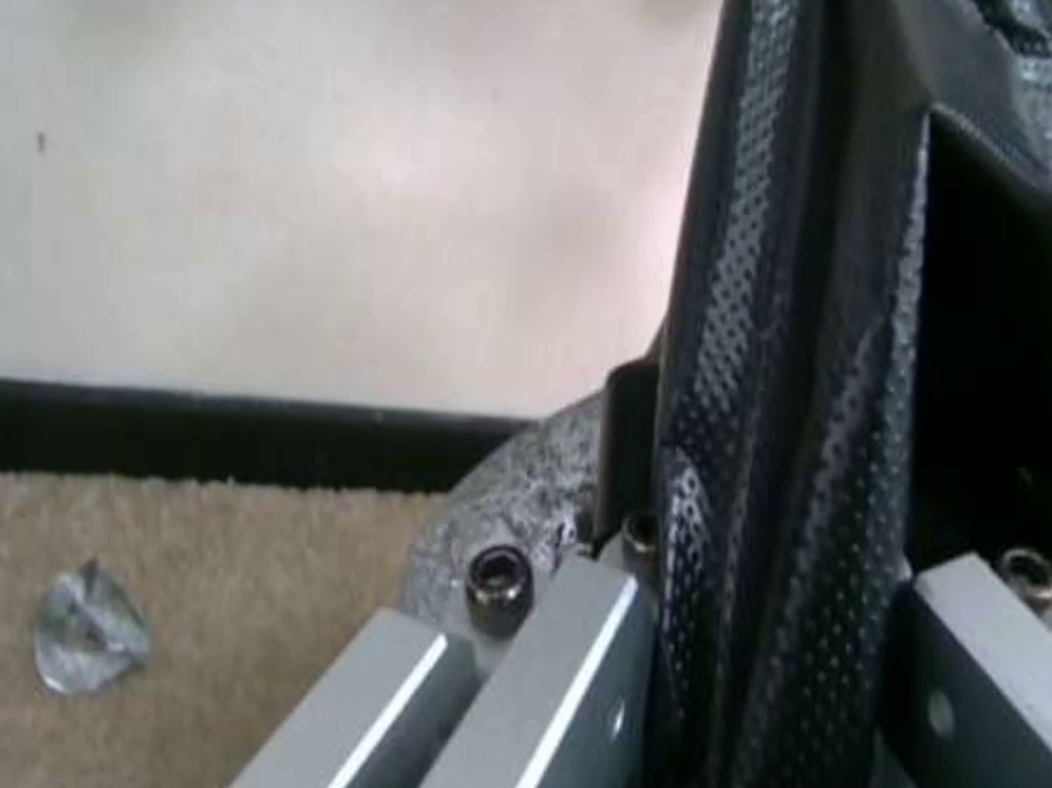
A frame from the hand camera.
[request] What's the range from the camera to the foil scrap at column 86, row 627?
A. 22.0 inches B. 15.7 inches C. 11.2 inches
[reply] B
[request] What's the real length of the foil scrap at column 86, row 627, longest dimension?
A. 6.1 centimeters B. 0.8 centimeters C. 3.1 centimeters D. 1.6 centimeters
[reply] A
